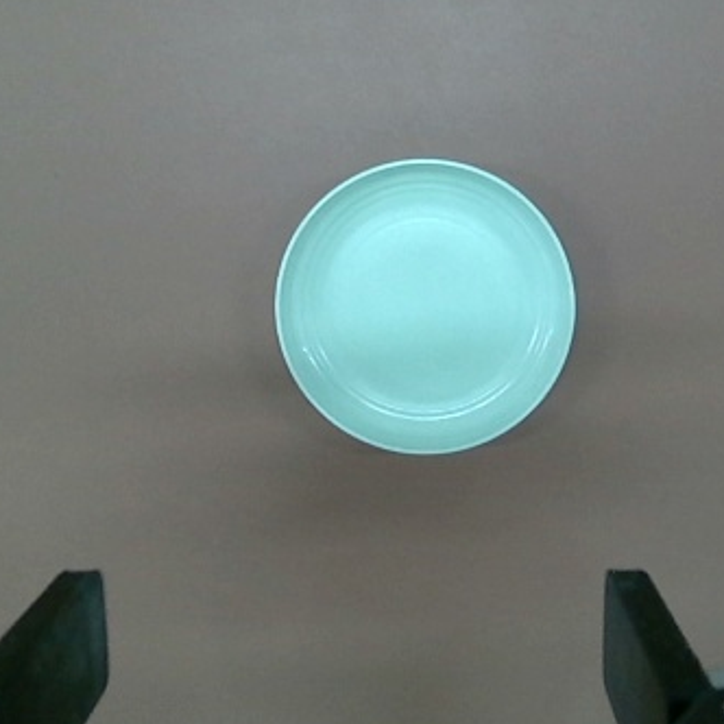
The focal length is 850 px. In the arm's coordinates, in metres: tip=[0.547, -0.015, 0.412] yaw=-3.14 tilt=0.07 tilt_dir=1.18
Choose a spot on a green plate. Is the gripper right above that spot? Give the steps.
Green plate: pixel (426, 280)
Spot straight below the gripper: (412, 266)
Offset right in the picture ≈ 0.009 m
Offset up in the picture ≈ -0.010 m
Picture right, in the arm's axes = (cos(yaw), sin(yaw)) = (cos(-3.14), sin(-3.14)) = (-1.000, -0.002)
Picture up, in the arm's axes = (-sin(yaw), cos(yaw)) = (0.002, -1.000)
Move = offset right × picture right + offset up × picture up = 0.009 × (-1.000, -0.002) + (-0.010) × (0.002, -1.000) = (-0.009, 0.010) m
New position = tip + move = (0.547, -0.015) + (-0.009, 0.010) = (0.538, -0.005) m
Distance to move = √((-0.009)² + 0.010²) = 0.013 m
Lined up (within 0.02 m)? 0.013 < 0.02, so yes
